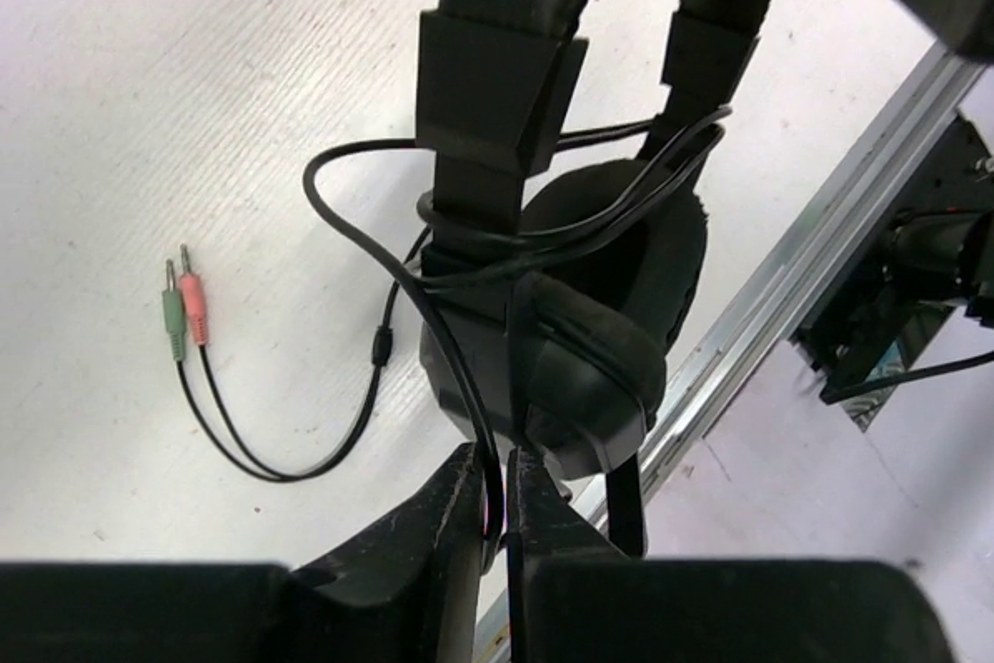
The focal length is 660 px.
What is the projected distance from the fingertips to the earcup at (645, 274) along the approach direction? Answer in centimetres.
9.0
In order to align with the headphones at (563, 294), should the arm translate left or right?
right
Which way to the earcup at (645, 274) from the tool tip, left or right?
right
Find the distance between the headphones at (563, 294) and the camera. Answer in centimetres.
17.1
